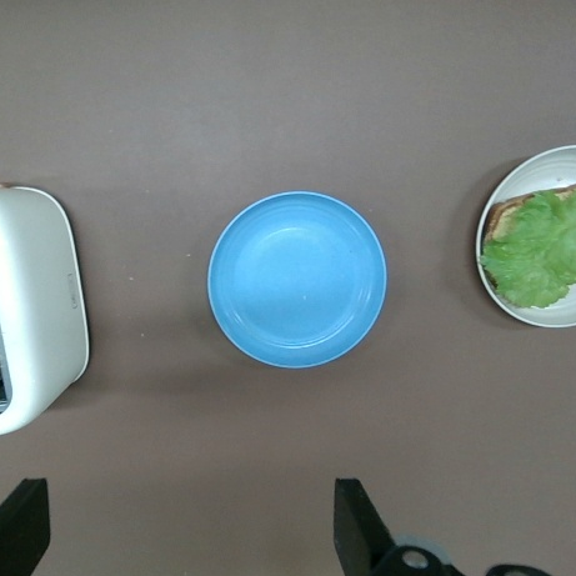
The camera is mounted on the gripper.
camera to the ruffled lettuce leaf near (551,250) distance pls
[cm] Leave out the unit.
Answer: 51.2
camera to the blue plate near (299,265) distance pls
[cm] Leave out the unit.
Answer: 55.3
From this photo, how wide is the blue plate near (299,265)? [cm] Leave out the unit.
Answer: 19.8
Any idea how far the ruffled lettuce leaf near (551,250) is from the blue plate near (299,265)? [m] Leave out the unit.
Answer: 0.267
